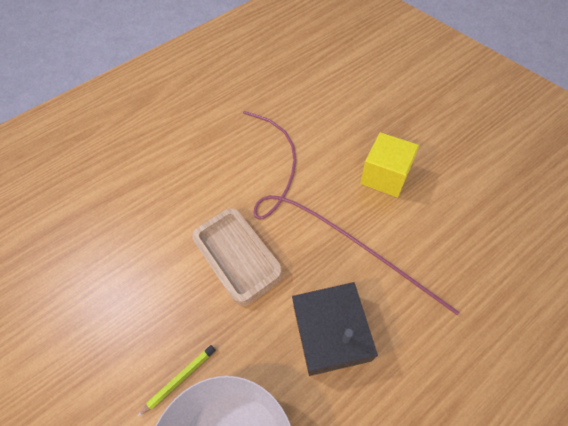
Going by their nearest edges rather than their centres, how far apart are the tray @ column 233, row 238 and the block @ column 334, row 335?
30 millimetres.
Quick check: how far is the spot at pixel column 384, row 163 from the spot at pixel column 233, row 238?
190 millimetres.
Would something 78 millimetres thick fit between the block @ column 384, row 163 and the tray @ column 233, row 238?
Yes.
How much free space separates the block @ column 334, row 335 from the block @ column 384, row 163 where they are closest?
134 millimetres.
